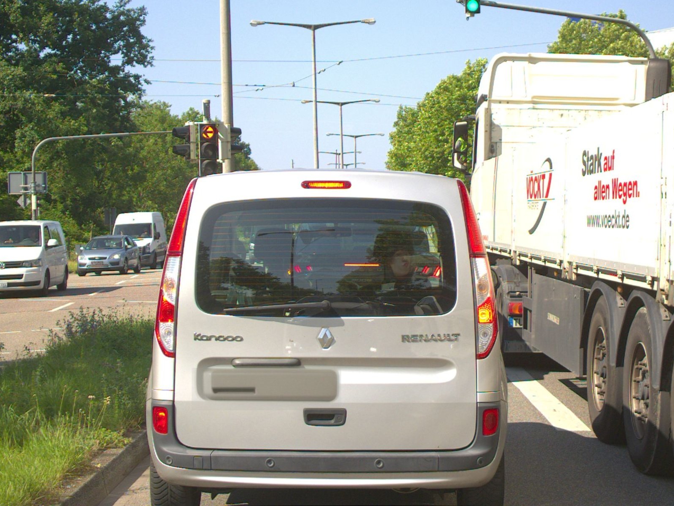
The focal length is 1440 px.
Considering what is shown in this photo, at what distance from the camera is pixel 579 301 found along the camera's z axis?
1136cm

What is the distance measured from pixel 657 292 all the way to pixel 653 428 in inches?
39.8

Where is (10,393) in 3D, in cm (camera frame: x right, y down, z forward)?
(-254, 109, 1124)

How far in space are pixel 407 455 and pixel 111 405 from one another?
390cm

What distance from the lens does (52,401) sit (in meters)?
9.78

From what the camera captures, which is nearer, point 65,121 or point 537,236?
point 537,236

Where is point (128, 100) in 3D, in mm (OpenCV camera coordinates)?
(-11288, -8153, 78074)

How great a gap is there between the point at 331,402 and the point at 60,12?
67.3 m

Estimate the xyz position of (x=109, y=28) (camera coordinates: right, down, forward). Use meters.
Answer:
(-11.80, -11.59, 74.94)

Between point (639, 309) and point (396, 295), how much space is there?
1949 mm

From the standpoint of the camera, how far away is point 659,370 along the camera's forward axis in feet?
28.2

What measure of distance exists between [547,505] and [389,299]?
4.78 feet

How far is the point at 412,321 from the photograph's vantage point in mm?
6708

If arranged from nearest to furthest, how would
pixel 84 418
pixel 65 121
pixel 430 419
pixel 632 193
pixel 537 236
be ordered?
pixel 430 419, pixel 632 193, pixel 84 418, pixel 537 236, pixel 65 121

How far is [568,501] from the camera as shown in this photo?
8037mm

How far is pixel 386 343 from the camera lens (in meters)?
6.68

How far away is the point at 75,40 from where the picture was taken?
248 feet

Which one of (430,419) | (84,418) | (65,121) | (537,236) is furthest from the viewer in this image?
(65,121)

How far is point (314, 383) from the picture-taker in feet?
22.1

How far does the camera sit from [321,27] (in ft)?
200

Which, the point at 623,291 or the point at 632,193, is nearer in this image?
the point at 632,193

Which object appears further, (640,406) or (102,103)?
(102,103)

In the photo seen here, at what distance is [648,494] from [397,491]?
89.7 inches
